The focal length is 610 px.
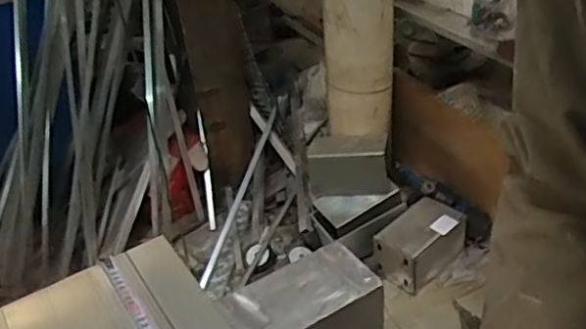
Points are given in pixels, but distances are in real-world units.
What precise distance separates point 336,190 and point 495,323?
137.7 centimetres

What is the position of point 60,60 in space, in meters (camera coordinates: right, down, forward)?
(-0.670, -0.300, 1.755)

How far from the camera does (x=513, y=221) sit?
440mm

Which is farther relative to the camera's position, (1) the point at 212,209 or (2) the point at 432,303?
(1) the point at 212,209

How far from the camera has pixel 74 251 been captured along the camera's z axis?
5.817 ft

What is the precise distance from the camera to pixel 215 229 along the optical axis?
1.886 metres

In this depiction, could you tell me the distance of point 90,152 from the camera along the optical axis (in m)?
1.934

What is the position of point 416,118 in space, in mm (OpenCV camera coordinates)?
(373, -137, 1834)

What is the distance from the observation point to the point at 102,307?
2.237 feet

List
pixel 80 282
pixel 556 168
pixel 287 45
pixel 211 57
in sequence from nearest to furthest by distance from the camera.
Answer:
1. pixel 556 168
2. pixel 80 282
3. pixel 211 57
4. pixel 287 45

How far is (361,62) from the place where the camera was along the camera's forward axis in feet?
5.576

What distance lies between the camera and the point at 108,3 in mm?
1798

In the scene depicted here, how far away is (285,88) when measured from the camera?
2.034 meters

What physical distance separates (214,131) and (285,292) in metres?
1.180

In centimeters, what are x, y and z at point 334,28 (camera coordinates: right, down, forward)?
(11.5, -37.5, 168.6)

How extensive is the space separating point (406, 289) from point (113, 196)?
0.919 metres

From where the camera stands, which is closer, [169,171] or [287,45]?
[169,171]

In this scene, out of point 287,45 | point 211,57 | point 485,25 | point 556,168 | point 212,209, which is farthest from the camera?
point 287,45

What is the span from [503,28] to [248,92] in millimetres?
773

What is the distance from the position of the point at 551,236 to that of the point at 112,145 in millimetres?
1786

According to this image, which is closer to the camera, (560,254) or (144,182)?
(560,254)

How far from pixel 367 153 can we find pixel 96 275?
44.70 inches

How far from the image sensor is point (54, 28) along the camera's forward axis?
1.684 meters
